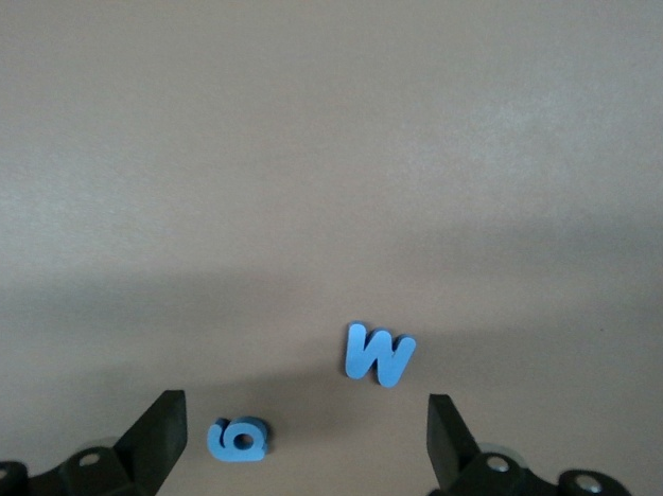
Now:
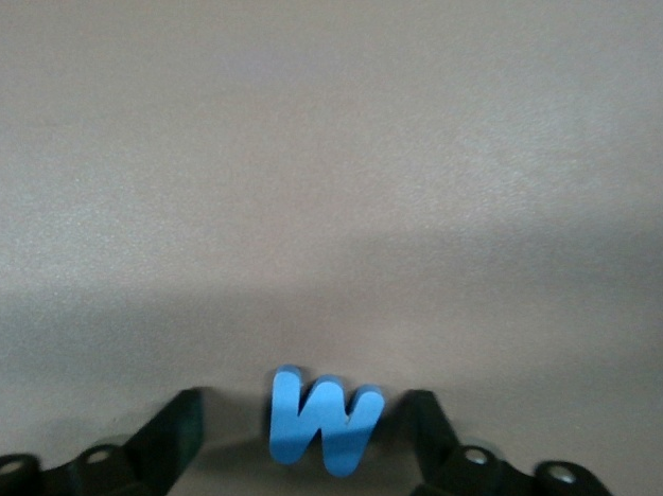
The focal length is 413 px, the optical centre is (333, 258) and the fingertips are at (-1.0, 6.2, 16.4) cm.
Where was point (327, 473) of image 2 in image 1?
[380, 385]
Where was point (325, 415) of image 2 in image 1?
[380, 350]
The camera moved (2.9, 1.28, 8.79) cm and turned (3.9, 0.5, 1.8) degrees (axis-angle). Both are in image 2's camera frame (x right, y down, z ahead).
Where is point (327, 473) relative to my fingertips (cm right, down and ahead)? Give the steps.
Match in image 1: (380, 385)
Lens distortion: small
Without the rotation = (380, 385) rotated by (-3.9, -0.5, -1.8) degrees = (382, 415)
Parallax in y = 415 - 473 = -58 px
Pixels from centre = 415 - 258 = 157 px
Depth = (focal length × move down - pixels from centre × move ahead) / parallax = (413 × 1.28 - 157 × 8.79) / (-58) = (528.64 - 1380.03) / (-58) = -851.39 / (-58) = 14.7 cm
Right of the camera = (x - centre x) × depth / focal length = (327 - 333) × 14.7 / 413 = -0.2 cm
Down from the camera = (y - centre y) × depth / focal length = (473 - 258) × 14.7 / 413 = 7.7 cm
Offset = (right, down, depth) - fingertips = (-0.2, 7.7, 14.7) - (-1.0, 6.2, 16.4) = (0.8, 1.5, -1.7) cm
Would the fingertips close on that exact spot? maybe
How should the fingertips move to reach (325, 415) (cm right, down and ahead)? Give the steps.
Match in image 1: (380, 350)
Lens distortion: small
Without the rotation = (380, 350) rotated by (-3.9, -0.5, -1.8) degrees = (381, 378)
Parallax in x = 381 - 325 = 56 px
Pixels from centre = 381 - 333 = 48 px
Depth = (focal length × move right - pixels from centre × move ahead) / parallax = (413 × 2.9 - 48 × 8.79) / 56 = (1197.7 - 421.92) / 56 = 775.78 / 56 = 13.9 cm
Right of the camera = (x - centre x) × depth / focal length = (325 - 333) × 13.9 / 413 = -0.3 cm
Down from the camera = (y - centre y) × depth / focal length = (415 - 258) × 13.9 / 413 = 5.3 cm
Offset = (right, down, depth) - fingertips = (-0.3, 5.3, 13.9) - (-1.0, 6.2, 16.4) = (0.7, -0.9, -2.5) cm
Would the fingertips close on that exact spot? maybe
